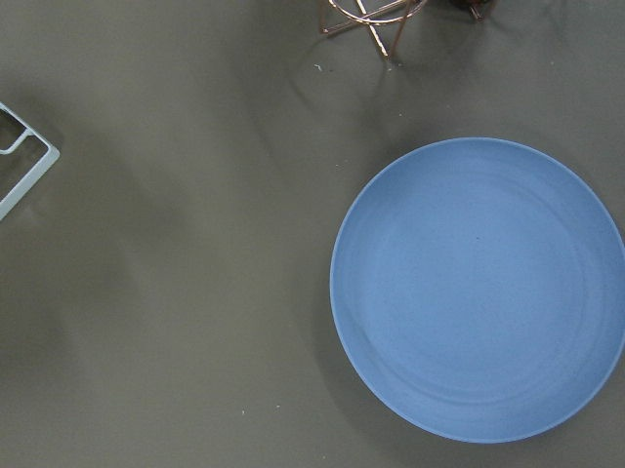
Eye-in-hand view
please estimate depth for the point at 90,406
(Unit: cm)
Roughly 34.5 cm

Say how far the point at 90,406 is from the point at 504,235. (Unit: cm)
Roughly 35.0 cm

From the camera, how far is the point at 549,349 (cm)?
Roughly 35.3 cm

is the point at 37,301 closer than 20 cm to the camera
No

In this picture, how far from the camera is the point at 306,370 (cm)?
Roughly 35.2 cm

